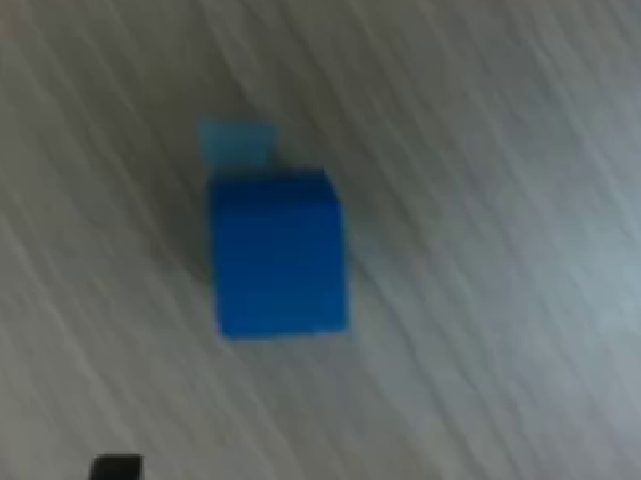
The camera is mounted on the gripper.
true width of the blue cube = 1 in
